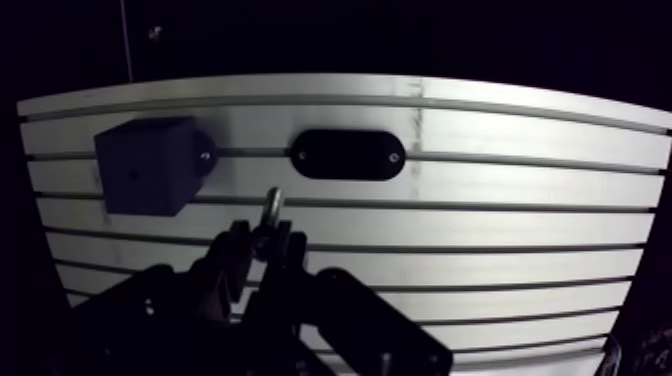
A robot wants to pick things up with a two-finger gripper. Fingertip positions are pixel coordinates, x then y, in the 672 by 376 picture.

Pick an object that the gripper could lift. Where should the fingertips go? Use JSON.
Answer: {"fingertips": [[346, 120], [346, 187]]}

